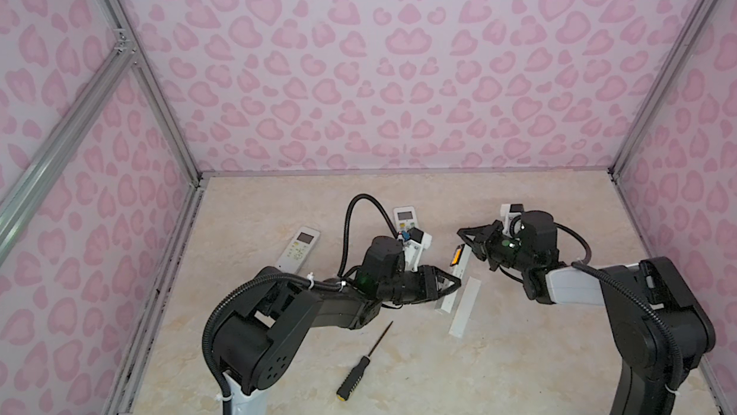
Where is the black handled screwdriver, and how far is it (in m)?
(354, 379), 0.854 m
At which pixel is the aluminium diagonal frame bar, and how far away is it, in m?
(78, 114), 0.775 m
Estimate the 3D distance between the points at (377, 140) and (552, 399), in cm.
72.4
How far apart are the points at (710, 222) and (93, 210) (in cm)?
126.8
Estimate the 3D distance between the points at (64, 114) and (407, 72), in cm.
68.5
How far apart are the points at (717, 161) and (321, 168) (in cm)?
92.7
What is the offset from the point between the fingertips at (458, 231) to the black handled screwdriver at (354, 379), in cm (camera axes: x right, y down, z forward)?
-22.3, 27.8, -12.8
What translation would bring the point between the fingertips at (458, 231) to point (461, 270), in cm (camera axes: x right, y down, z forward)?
-0.6, 7.7, -7.1
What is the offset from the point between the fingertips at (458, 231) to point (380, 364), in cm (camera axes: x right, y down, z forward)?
-17.1, 26.3, -9.3
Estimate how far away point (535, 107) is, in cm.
111.4
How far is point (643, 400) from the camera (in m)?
0.572
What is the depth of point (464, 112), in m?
1.127
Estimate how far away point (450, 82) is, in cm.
106.1
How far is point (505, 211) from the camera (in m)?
0.950
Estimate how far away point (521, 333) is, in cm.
93.6
